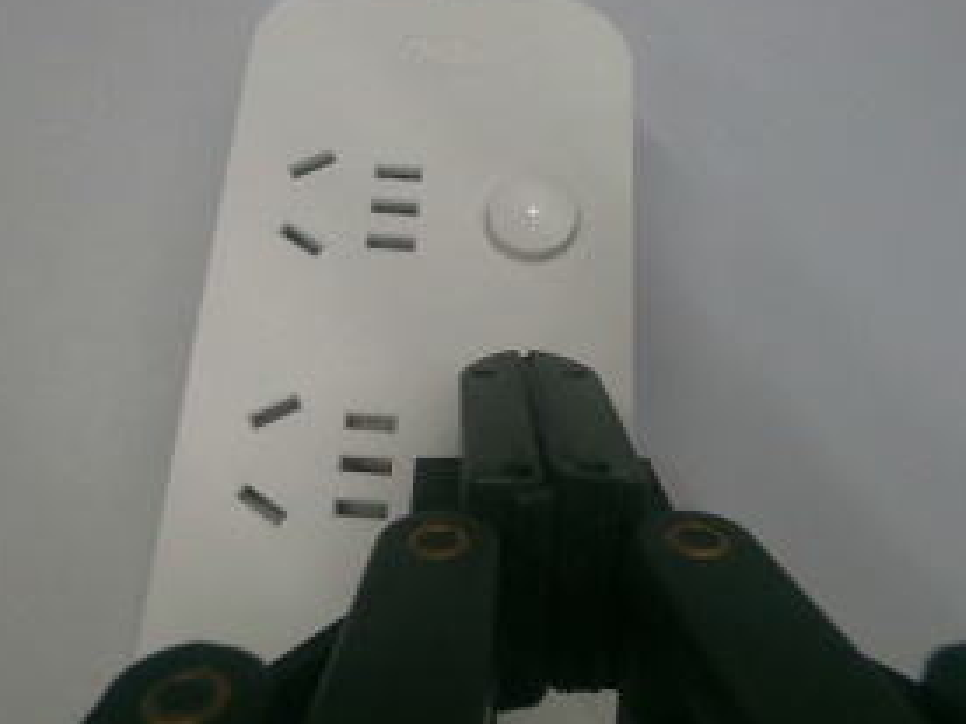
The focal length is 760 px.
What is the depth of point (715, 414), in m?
0.146
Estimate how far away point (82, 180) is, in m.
0.161
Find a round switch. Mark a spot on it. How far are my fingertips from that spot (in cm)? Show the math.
Where the fingertips would meet: at (500, 414), depth ≈ 11.2 cm
Round switch: at (530, 218), depth ≈ 12.2 cm
Forward = object depth - fingertip depth = 12.2 - 11.2 = 1.0 cm
Right of the fingertips ≈ 0.6 cm
Down from the fingertips ≈ -3.1 cm
Distance = √(forward² + right² + down²) = √(1.0² + 0.6² + (-3.1)²) = 3.3 cm
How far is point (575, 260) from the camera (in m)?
0.121
